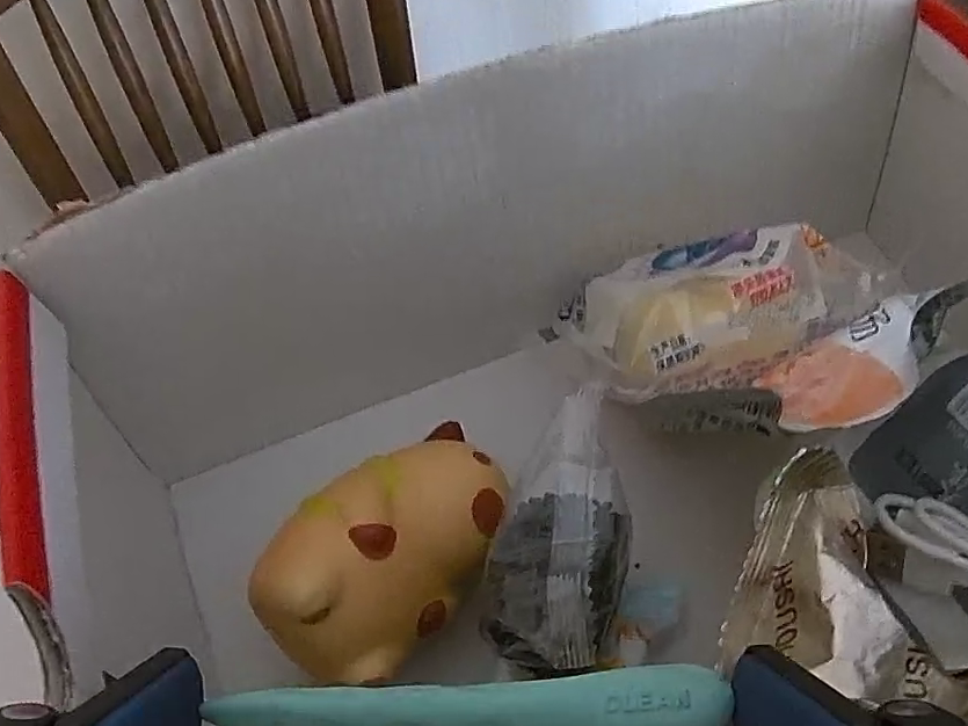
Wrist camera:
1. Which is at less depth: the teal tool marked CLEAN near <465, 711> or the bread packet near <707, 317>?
The closer one is the teal tool marked CLEAN.
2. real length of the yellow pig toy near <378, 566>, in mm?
I'd guess 73 mm.
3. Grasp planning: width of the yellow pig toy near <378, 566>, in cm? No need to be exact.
Maybe 5 cm.
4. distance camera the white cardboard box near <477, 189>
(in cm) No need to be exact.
23 cm or so.
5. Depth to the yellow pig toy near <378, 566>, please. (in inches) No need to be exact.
It's about 8 in away.
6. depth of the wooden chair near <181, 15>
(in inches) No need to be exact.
Close to 31 in.
